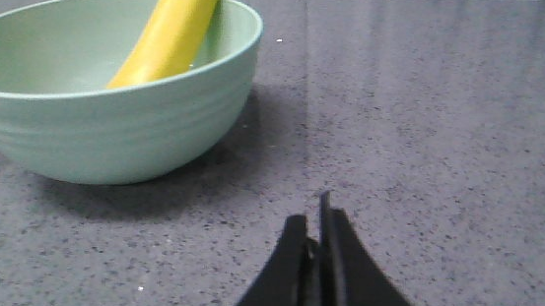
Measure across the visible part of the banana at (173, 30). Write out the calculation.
True span ≈ 4.1 cm
Endpoints: (150, 17), (199, 46)
Span in pixels = √((199 − 150)² + (46 − 17)²) = 57 px
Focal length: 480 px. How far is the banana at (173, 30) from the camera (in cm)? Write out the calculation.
Distance = focal length × true span / span in pixels = 480 × 4.1 / 57 = 34.5 cm
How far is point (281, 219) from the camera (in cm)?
30.0
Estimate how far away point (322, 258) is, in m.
0.095
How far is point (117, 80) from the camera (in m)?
0.351
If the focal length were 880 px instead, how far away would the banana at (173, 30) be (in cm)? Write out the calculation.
Distance = focal length × true span / span in pixels = 880 × 4.1 / 57 = 63.3 cm
